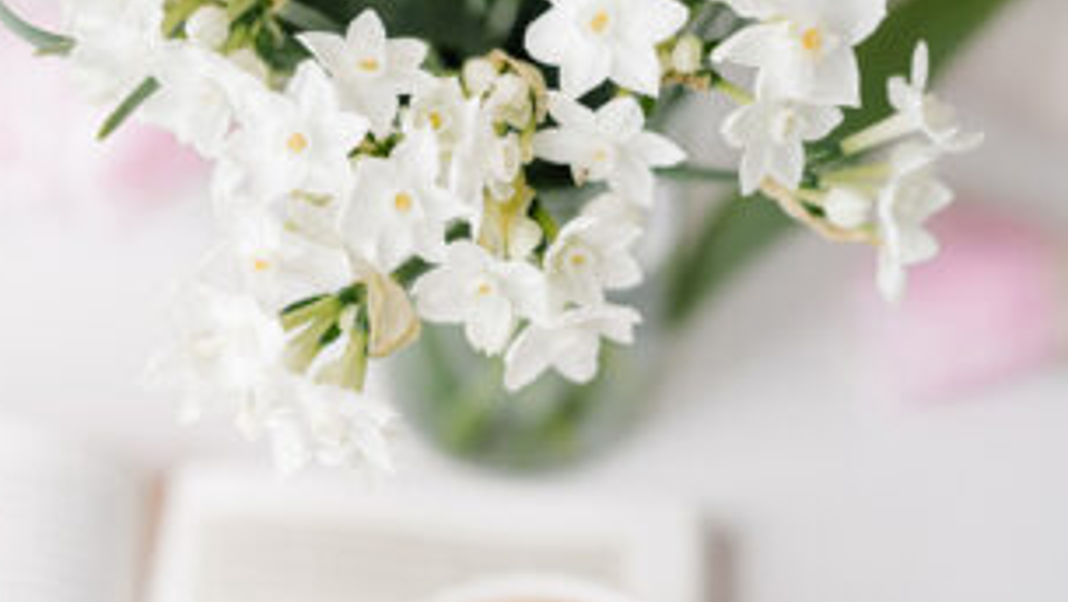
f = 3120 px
Please verify whether the lens is less than 130 centimeters from the glass vase. Yes or no?
Answer: Yes
Depth estimate for the blurred pink flower located at (x=36, y=134), please. (in cm) A rough figure will do.
Answer: About 84 centimeters
From where this photo was taken, how far away is the spot at pixel (x=516, y=456) (cm)? A rough figure will do.
Answer: About 82 centimeters
Tell me the distance from the viewpoint to the spot at pixel (x=8, y=264). (in cm) A rough figure will do.
Answer: About 86 centimeters
Is it the case that the spot at pixel (x=866, y=215) lies farther from the camera than the spot at pixel (x=737, y=446)? Yes or no?
Answer: No
